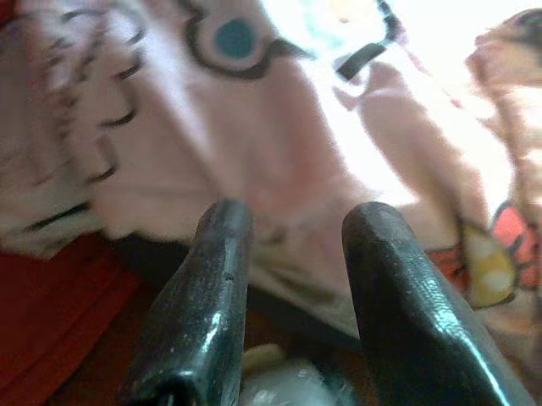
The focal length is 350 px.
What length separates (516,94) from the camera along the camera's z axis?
0.693 feet

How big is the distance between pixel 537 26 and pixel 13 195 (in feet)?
1.326

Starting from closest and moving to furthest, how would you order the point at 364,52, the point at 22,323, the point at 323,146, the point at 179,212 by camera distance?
1. the point at 323,146
2. the point at 364,52
3. the point at 179,212
4. the point at 22,323

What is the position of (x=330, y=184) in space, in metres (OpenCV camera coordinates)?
(0.033, -0.010, 0.192)

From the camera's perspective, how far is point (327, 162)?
0.191 metres

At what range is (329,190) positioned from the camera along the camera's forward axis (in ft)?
0.634

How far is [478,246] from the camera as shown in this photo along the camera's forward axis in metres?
0.198

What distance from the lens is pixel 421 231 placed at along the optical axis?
0.200m

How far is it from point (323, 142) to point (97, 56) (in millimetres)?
155

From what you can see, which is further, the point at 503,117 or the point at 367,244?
the point at 503,117

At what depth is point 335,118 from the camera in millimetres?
192

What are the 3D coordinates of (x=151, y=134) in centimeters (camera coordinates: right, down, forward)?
(-7.6, -4.4, 21.7)

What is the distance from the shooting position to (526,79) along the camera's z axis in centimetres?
21.3

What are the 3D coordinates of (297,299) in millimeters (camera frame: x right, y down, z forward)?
(22, 83, 292)

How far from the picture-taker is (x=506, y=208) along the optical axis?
0.629ft

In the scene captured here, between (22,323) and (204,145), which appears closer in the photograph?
(204,145)

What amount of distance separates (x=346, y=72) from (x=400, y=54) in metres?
0.046

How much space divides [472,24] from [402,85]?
0.100m

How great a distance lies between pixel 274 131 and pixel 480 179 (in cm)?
12.1

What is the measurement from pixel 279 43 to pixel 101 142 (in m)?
0.134

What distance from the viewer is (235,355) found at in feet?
0.202

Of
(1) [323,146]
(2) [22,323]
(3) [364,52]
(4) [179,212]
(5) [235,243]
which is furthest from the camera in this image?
(2) [22,323]

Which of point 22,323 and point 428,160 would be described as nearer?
point 428,160
